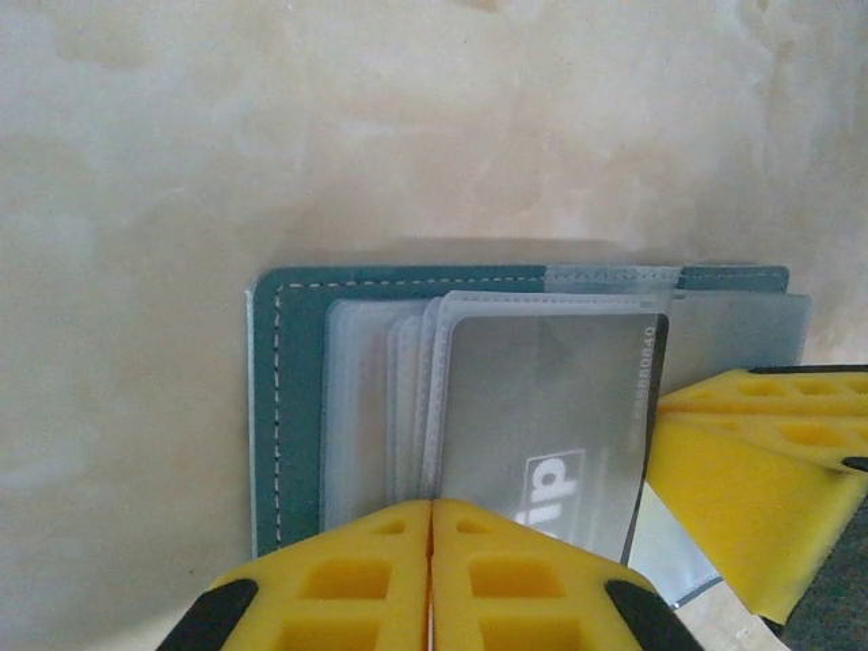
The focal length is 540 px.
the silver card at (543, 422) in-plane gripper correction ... right by 2.2 cm and up by 1.0 cm
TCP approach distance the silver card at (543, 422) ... 1.6 cm
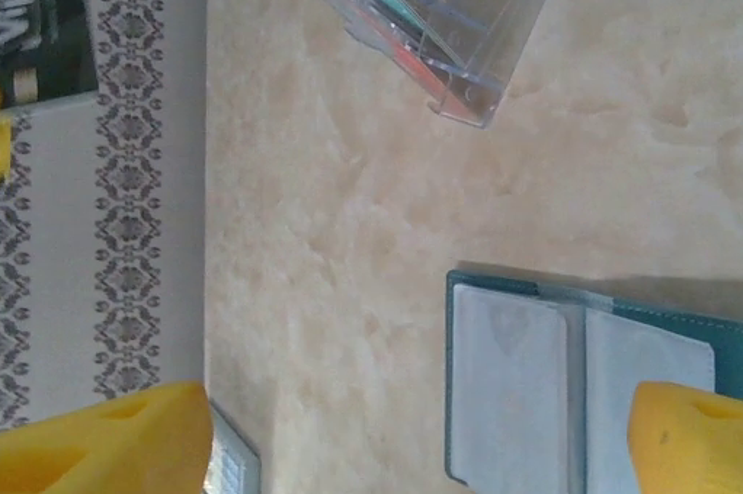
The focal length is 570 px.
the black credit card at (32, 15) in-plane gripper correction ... left by 15.1 cm and up by 4.0 cm
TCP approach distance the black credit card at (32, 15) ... 16.2 cm
